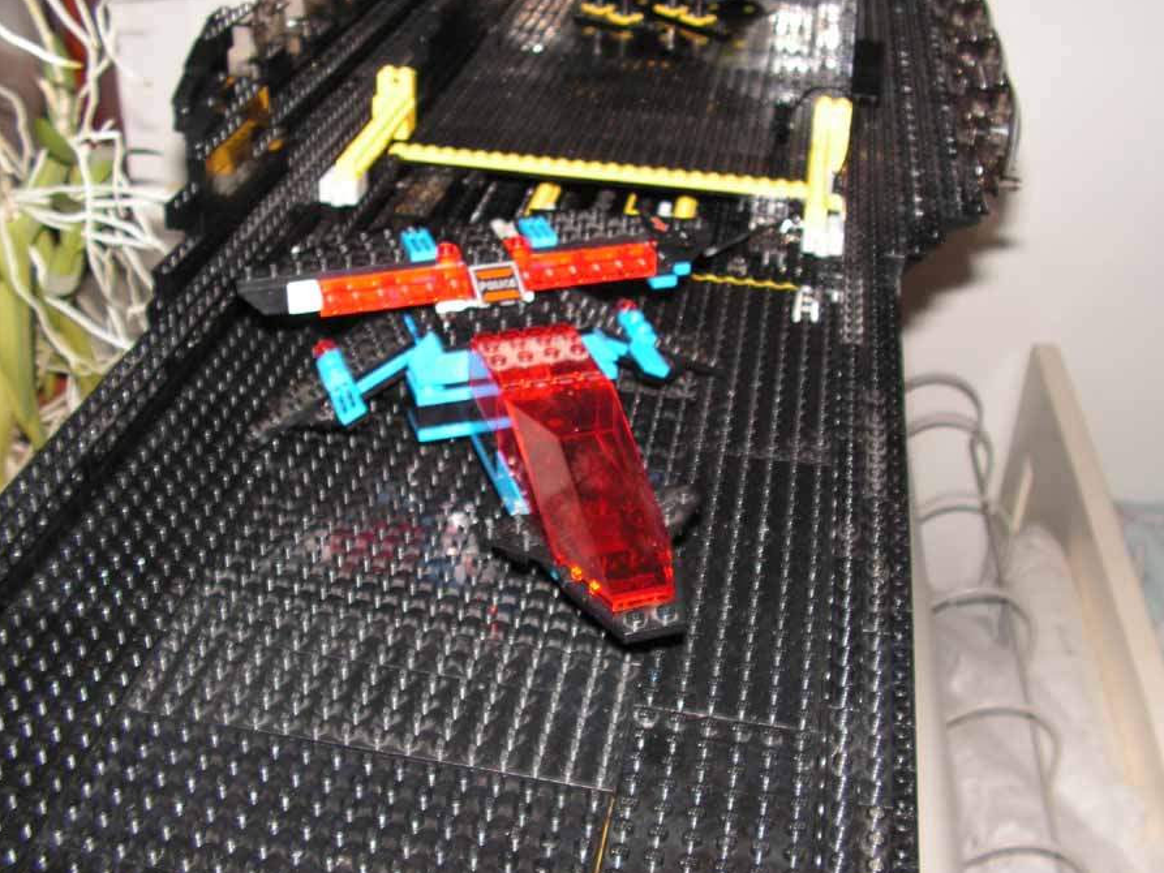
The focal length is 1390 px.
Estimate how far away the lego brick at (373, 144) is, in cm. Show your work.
Edges: (412, 67), (336, 207)
True size ≈ 7.4 cm
Size in pixels = √((412 - 336)² + (207 - 67)²) = 159 px
Distance from the camera = focal length × true size / size in pixels = 1390 × 7.4 / 159 = 64.7 cm
